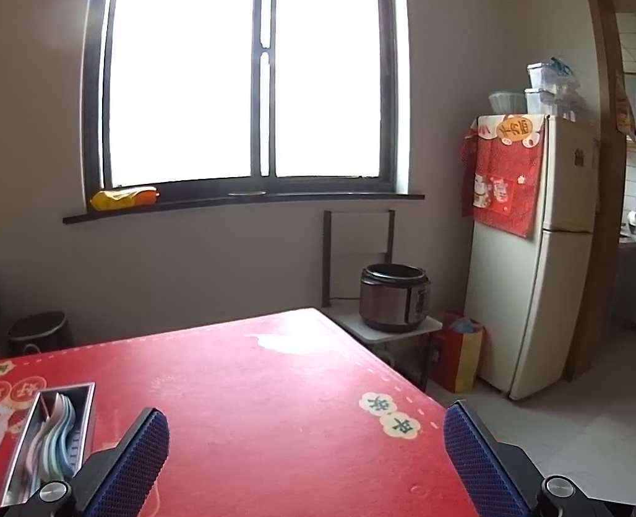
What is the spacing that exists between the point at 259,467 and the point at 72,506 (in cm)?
36.1

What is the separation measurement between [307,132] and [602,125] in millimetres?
1526

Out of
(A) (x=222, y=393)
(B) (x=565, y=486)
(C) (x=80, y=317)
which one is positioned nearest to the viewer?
(B) (x=565, y=486)

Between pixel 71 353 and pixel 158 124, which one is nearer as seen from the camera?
pixel 71 353

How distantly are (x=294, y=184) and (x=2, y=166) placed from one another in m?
1.216

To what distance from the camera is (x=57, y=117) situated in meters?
1.088

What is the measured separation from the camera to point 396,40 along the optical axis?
5.650 ft

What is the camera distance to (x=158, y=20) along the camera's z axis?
125.6cm

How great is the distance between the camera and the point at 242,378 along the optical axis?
56.0 centimetres

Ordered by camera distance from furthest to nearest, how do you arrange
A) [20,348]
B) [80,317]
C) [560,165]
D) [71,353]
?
[560,165] > [80,317] > [20,348] > [71,353]

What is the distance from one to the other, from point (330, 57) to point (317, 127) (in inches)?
14.22

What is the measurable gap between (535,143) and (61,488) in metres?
1.790

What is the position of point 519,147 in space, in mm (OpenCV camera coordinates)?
(906, -530, 1516)

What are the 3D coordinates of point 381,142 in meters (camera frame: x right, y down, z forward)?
(0.321, -0.596, 1.870)

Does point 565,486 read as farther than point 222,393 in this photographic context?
No

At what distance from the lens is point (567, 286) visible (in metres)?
1.570

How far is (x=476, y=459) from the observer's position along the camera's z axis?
0.275 ft

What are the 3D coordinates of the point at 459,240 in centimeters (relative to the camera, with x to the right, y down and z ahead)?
(76.6, -11.3, 198.7)

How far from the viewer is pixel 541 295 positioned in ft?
4.880

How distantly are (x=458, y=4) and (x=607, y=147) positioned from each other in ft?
3.606

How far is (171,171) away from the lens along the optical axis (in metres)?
1.440

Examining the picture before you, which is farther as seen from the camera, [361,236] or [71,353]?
[361,236]

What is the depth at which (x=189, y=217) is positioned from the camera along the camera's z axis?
137.9 cm
